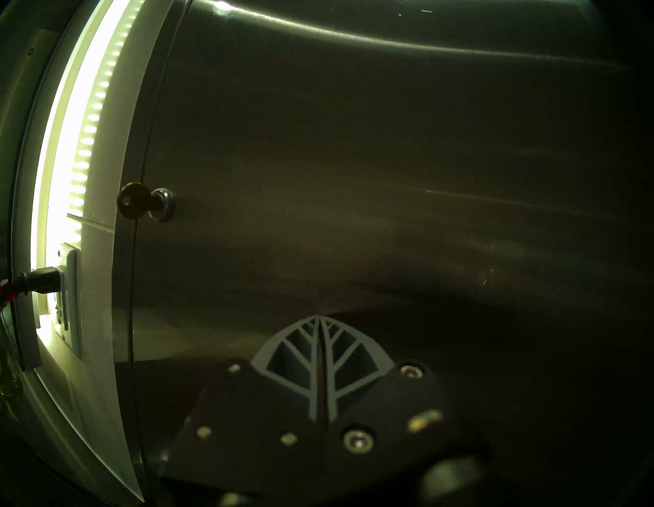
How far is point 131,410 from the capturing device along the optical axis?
0.175 meters

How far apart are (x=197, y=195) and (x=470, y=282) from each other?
0.156m

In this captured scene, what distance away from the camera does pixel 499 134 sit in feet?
0.348

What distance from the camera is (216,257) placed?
14.2 centimetres

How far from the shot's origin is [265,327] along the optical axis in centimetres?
13.2

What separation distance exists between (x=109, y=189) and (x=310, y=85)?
17.8 cm

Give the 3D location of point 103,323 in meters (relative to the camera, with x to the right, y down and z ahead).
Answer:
(-0.195, 0.064, 0.190)

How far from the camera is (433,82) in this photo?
0.111m

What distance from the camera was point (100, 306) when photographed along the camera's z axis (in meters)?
0.189

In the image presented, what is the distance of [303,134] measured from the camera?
0.123m

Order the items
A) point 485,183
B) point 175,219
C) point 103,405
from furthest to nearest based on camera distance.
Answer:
1. point 103,405
2. point 175,219
3. point 485,183

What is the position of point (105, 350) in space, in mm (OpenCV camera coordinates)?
(-199, 91, 192)

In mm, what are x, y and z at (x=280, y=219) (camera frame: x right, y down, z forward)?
(-22, -16, 127)

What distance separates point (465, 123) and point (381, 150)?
0.043m

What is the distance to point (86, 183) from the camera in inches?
7.53

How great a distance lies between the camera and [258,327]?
0.132 meters

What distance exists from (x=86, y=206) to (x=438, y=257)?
28.4cm

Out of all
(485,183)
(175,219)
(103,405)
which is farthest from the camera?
(103,405)

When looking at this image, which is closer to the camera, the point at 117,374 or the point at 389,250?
the point at 389,250

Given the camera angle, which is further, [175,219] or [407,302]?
[175,219]

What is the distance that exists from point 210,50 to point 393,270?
177mm

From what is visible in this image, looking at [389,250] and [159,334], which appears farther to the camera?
[159,334]

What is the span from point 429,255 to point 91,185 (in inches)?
10.82
